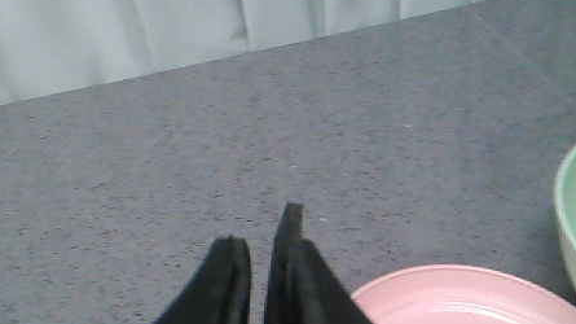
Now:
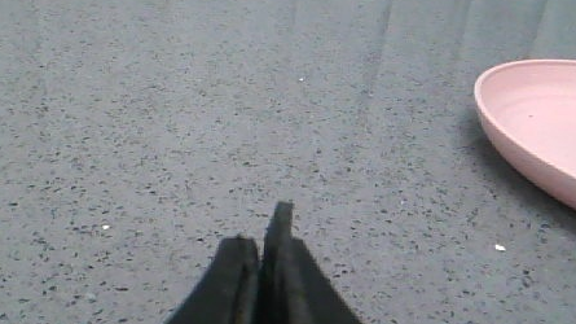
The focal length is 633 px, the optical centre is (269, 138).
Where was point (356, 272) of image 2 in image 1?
out of view
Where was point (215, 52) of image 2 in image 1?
out of view
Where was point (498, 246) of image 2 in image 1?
out of view
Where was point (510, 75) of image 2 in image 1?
hidden
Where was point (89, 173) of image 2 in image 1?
out of view
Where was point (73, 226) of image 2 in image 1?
out of view
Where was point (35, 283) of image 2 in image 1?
out of view
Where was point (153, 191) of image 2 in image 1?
out of view
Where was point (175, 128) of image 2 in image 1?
out of view
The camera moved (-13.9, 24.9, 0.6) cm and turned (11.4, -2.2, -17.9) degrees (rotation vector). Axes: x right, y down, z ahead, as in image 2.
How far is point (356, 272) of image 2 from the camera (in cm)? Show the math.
In image 1: out of view, so can't triangulate
Depth ≈ 23.7 cm
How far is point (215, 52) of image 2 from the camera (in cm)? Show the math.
In image 1: out of view, so can't triangulate
Depth ≈ 43.0 cm
